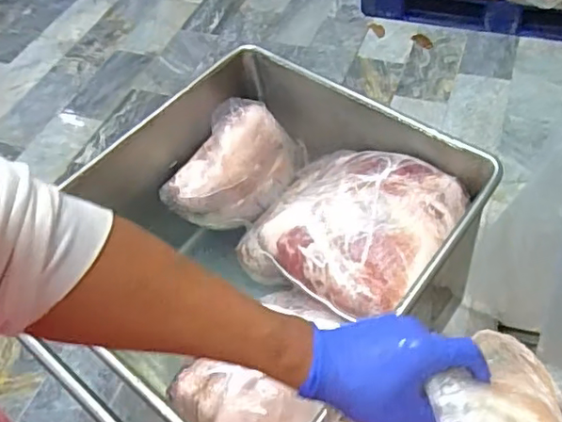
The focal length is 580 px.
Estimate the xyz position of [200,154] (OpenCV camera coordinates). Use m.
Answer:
(-0.167, -0.122, 1.227)

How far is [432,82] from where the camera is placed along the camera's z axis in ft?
6.63

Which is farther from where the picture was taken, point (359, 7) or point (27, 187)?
point (359, 7)

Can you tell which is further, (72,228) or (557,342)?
(557,342)

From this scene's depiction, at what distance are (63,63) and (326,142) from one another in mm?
1583

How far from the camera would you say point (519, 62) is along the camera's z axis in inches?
77.82

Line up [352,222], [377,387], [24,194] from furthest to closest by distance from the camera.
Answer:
[352,222], [377,387], [24,194]

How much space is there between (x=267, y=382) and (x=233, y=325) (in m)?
0.53

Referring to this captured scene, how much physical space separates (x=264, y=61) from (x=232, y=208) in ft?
1.08

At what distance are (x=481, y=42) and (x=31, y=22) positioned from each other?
1.96 meters

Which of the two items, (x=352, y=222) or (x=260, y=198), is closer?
(x=352, y=222)

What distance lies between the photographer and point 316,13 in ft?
7.79

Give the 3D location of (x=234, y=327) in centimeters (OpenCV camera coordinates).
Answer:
(-3.2, 8.2, 42.7)

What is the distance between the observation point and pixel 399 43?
7.142 ft

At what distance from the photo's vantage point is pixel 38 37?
2.55 meters

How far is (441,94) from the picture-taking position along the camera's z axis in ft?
6.41

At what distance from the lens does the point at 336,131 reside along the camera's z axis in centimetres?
124.7

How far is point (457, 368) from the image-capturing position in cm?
47.1

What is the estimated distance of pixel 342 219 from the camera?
1.04 meters

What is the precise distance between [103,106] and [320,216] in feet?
4.91

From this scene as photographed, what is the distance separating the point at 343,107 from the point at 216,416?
0.63 meters

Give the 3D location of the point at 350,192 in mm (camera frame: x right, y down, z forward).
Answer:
(130, -35, 1067)

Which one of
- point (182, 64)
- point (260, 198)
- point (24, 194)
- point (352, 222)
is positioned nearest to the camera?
point (24, 194)
